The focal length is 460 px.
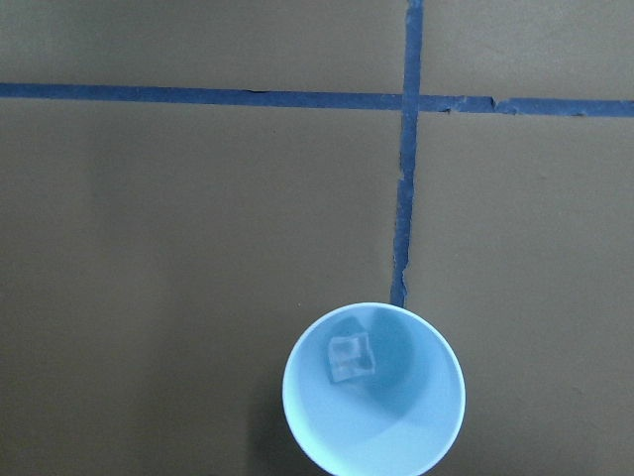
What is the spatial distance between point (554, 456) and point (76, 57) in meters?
0.383

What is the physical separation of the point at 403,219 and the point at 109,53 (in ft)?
0.710

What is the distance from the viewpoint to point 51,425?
0.295 meters

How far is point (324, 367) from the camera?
26.2 cm

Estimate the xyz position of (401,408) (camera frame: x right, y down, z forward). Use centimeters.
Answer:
(4.5, 9.3, 24.7)

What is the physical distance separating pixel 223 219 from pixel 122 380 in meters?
0.121

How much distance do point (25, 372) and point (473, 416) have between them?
283mm

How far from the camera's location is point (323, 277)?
0.279m

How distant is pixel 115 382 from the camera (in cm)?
29.1

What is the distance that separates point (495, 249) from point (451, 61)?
115mm

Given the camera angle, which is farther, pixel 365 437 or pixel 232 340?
pixel 232 340

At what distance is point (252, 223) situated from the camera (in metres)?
0.284

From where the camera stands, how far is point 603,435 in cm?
26.1

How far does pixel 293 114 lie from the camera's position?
283 mm

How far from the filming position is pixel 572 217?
26.5 centimetres

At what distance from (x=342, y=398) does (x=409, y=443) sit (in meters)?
0.054

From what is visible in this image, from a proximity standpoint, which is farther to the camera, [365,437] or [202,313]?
[202,313]

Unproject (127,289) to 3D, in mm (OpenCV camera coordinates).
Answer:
(-121, 33, 291)

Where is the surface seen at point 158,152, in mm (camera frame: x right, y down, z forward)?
(-101, -54, 291)

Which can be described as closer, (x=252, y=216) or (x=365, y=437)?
(x=365, y=437)

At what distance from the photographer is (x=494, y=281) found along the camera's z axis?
0.269 m
